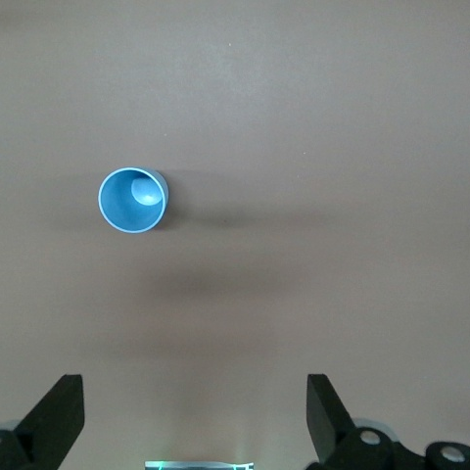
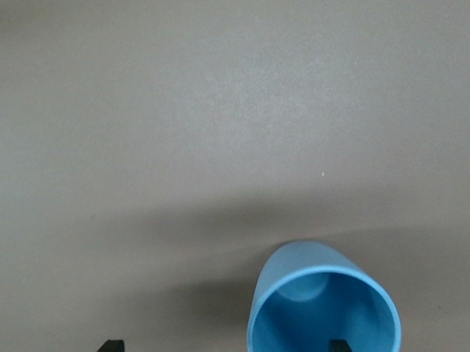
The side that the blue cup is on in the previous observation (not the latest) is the left.
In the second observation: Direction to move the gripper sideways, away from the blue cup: left.
